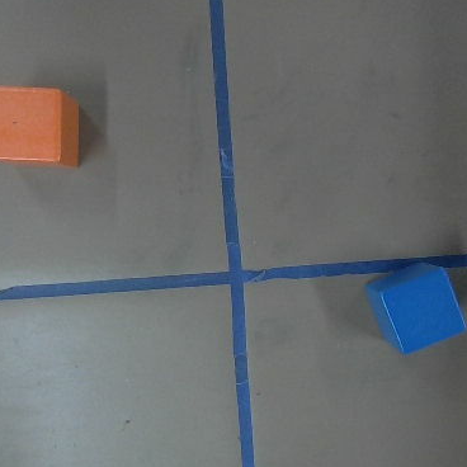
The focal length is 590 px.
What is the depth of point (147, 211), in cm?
45.2
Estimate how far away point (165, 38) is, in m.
0.438
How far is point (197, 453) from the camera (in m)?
0.473
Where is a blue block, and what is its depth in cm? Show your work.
Pixel: (415, 305)
Opposite edges: (401, 270), (431, 345)
Span in the image = sqrt((431 - 401)^2 + (345 - 270)^2) = 81 px
Real span ≈ 5.8 cm
Distance = focal length * real span / span in the image = 590 * 5.8 / 81 = 42.2 cm
